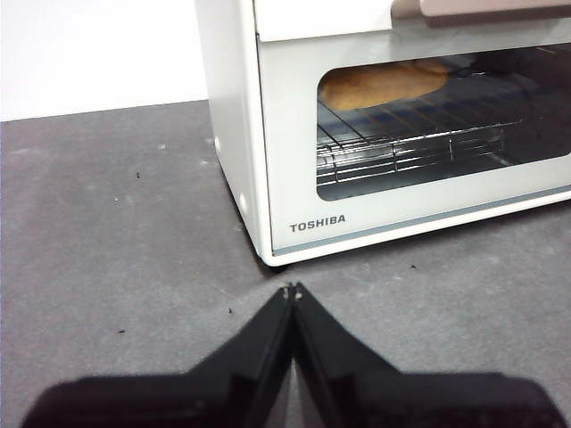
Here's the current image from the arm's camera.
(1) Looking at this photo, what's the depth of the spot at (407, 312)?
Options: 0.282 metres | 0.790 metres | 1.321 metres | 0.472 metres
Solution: 0.282 metres
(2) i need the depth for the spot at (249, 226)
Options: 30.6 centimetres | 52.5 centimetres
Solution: 30.6 centimetres
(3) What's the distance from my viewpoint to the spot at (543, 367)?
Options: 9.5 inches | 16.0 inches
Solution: 9.5 inches
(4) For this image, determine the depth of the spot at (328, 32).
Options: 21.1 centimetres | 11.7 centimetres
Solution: 21.1 centimetres
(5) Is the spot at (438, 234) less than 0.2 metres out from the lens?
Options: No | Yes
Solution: No
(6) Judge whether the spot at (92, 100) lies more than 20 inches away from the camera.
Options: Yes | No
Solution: Yes
